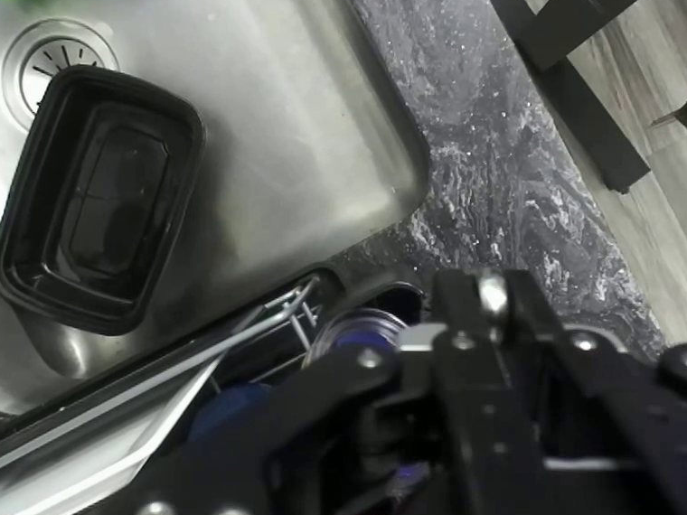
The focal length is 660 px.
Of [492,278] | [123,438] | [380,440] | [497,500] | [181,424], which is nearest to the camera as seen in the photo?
[497,500]

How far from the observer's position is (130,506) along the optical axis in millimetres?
87

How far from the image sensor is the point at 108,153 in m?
0.65

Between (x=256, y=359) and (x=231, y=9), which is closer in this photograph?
(x=256, y=359)

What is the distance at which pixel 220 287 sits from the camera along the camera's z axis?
2.140ft

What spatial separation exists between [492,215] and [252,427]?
0.40m

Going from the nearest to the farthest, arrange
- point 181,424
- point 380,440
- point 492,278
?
point 380,440
point 492,278
point 181,424

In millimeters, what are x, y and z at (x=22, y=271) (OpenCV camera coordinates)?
(-296, 13, 628)

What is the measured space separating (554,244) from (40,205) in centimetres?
46.4

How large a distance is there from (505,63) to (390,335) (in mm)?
239

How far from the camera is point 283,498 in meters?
0.10

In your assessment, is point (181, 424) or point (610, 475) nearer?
point (610, 475)

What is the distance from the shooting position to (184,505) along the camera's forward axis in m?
0.09

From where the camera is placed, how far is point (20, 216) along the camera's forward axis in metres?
0.61

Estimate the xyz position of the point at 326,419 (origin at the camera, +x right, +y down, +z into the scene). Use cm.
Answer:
(-0.3, 2.5, 10.4)

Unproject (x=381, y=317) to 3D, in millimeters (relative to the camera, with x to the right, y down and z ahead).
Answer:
(19, 30, 333)

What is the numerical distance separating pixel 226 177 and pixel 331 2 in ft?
0.63

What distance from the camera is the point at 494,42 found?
0.46 meters

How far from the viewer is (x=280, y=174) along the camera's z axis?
63.5 cm

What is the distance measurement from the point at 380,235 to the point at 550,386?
0.36m

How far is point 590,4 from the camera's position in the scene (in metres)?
0.84

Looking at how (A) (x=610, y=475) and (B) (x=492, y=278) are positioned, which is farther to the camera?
(B) (x=492, y=278)

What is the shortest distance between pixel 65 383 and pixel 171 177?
0.695 feet
